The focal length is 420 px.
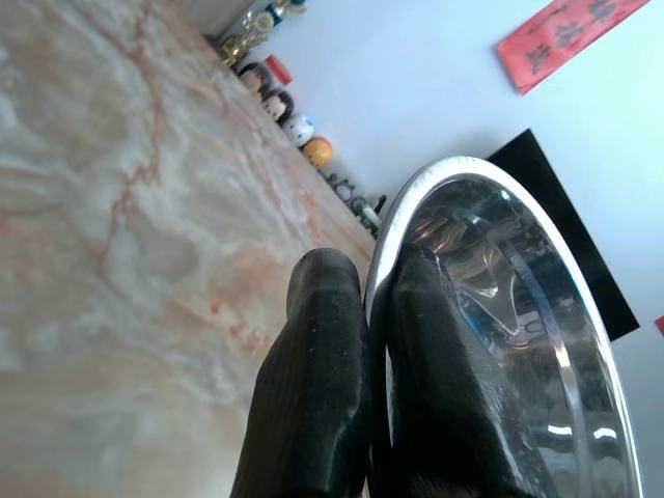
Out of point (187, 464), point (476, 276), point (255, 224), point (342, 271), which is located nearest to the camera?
point (342, 271)

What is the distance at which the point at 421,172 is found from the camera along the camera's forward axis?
11.1 centimetres

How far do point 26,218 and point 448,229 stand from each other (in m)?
0.239

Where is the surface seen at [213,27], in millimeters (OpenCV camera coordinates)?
(-338, -612, 1167)

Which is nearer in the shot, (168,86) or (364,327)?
(364,327)

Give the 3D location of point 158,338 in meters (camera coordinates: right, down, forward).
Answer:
(-0.113, 0.059, 0.269)

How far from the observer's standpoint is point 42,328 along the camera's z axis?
8.34 inches

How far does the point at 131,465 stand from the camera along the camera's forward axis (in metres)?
0.207

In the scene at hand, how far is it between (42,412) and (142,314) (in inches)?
3.44

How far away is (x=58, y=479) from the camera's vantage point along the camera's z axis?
0.179 metres

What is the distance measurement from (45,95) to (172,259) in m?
0.158

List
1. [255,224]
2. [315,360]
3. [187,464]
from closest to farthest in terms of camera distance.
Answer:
1. [315,360]
2. [187,464]
3. [255,224]

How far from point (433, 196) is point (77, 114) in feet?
1.089

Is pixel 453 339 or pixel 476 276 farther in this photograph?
pixel 476 276

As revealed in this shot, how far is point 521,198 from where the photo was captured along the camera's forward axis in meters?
0.158

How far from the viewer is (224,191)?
47.3 centimetres

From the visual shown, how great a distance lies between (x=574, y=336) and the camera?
0.580 ft

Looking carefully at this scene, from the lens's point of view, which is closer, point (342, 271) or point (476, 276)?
point (342, 271)

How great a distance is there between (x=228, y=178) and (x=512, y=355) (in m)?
0.400

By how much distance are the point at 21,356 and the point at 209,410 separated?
0.366ft

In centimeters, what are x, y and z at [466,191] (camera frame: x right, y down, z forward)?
(4.5, -1.9, 14.4)

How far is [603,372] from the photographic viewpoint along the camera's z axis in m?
0.169

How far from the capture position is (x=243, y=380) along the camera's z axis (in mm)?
311
